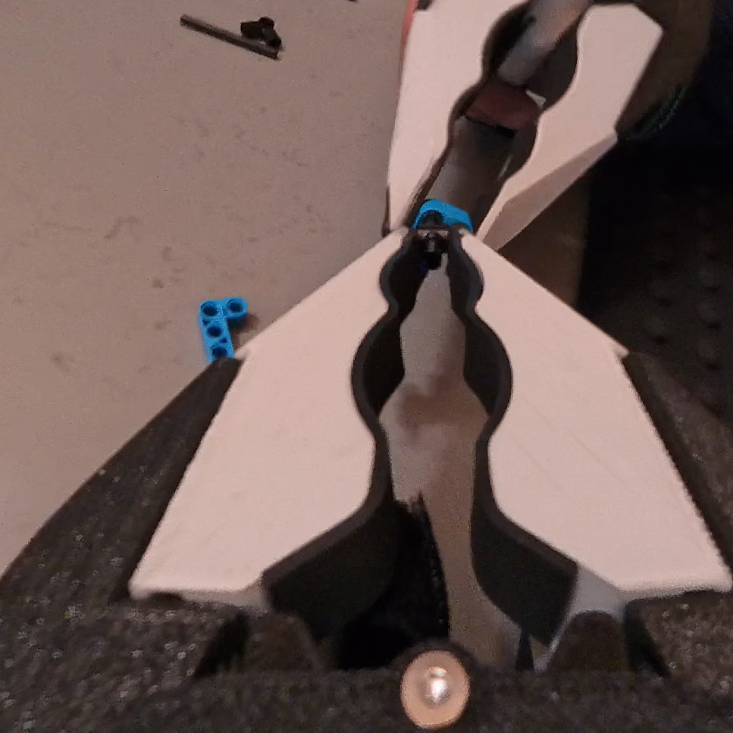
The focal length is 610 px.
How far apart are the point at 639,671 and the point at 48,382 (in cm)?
17.4

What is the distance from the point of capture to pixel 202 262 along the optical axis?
222 millimetres

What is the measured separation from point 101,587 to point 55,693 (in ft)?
0.033

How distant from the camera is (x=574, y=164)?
6.47 inches

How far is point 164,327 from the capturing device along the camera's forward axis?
0.206m

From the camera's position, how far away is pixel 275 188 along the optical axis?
0.249 meters

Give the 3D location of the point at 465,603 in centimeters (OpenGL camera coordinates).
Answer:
(3.0, -6.4, -18.0)

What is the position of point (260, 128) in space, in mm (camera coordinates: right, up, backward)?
(-45, 107, -265)

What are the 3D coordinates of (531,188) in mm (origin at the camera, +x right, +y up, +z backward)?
(47, 51, -161)

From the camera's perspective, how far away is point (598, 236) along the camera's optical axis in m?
0.263

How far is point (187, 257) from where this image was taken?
0.221 m

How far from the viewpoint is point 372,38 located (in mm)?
327

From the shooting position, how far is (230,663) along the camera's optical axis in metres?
0.067

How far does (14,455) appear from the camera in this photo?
0.178m
